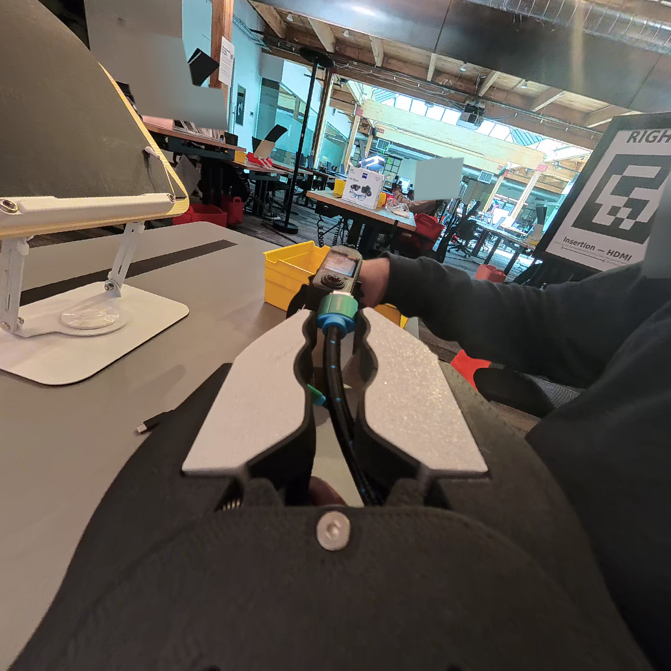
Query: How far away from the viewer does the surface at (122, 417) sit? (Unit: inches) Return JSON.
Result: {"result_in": 11.5}
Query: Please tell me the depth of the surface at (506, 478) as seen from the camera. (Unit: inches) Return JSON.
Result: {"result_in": 2.4}
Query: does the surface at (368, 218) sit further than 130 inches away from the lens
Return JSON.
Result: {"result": false}
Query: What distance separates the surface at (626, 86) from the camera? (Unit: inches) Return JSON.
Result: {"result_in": 122.4}
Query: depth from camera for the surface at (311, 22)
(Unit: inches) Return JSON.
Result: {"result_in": 196.2}
